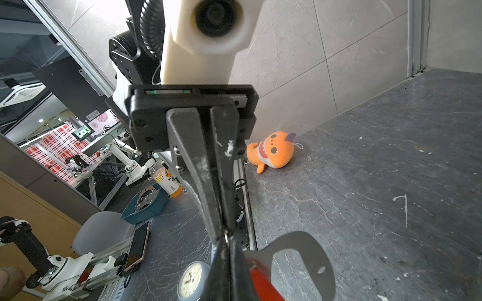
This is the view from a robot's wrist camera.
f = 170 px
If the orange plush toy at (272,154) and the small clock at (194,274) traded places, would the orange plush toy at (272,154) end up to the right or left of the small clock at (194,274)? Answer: left
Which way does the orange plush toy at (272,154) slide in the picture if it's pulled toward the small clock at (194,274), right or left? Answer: left
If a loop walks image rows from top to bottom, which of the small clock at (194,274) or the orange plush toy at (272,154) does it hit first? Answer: the orange plush toy
